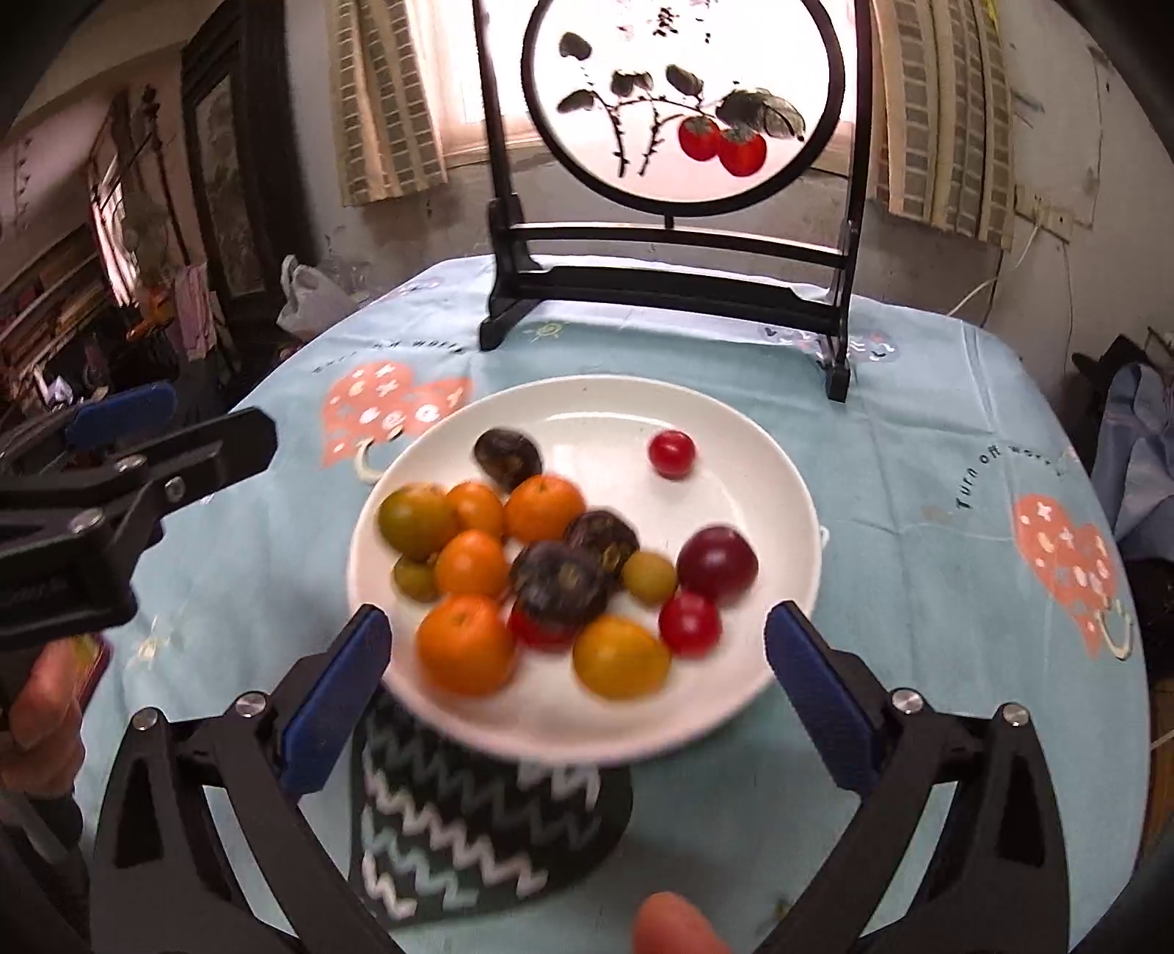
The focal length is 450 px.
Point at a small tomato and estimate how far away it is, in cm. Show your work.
Position in the image: (671, 453)
Opposite edges: (672, 429), (672, 480)
Size in the image = 480 - 429 = 51 px
Real size ≈ 3.2 cm
Distance from the camera = focal length · real size / size in the image = 450 · 3.2 / 51 = 28.2 cm
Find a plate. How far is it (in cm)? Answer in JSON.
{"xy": [730, 418], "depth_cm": 28.2}
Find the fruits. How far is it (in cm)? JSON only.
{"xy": [543, 566], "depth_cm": 18.7}
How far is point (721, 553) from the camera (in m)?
0.199
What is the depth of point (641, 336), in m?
0.426
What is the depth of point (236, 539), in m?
0.277
